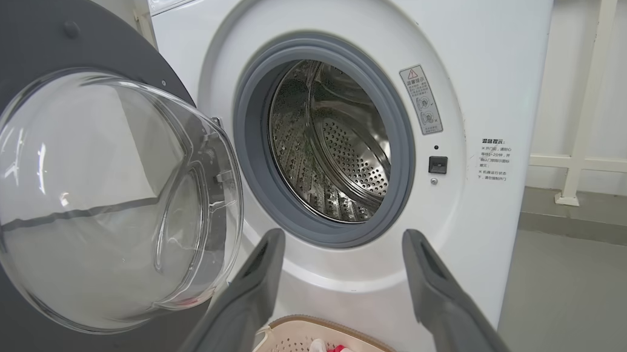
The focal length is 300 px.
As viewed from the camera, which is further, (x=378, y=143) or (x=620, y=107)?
(x=620, y=107)

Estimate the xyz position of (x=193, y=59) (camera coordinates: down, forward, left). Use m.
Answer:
(-0.189, 0.525, 0.196)

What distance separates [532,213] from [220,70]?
108.6 centimetres

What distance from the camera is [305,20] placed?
0.405 meters

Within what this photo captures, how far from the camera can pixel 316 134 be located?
0.879m

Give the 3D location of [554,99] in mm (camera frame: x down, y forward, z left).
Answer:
(-292, 1083, -903)

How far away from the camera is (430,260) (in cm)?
8.4

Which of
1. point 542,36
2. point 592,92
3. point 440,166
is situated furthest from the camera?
point 592,92

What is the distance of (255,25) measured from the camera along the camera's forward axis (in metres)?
0.452

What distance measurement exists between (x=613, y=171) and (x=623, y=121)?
0.183 m

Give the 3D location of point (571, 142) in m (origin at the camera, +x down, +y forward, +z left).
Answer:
(-0.133, 1.067, -0.977)

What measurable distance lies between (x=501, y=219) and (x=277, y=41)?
0.376 m

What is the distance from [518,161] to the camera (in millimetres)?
294

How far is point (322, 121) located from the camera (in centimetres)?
85.9

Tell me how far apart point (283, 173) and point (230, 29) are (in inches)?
10.65

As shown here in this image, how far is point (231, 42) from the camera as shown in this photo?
48.9 centimetres

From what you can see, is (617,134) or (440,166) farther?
(617,134)

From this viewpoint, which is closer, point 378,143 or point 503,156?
point 503,156

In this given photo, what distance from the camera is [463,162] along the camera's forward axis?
335 millimetres

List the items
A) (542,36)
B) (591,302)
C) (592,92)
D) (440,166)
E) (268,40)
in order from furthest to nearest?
(592,92) > (591,302) > (268,40) > (440,166) > (542,36)

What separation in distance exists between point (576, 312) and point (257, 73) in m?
0.879

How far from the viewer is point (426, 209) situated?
38.5cm

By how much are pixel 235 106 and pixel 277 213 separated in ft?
0.652
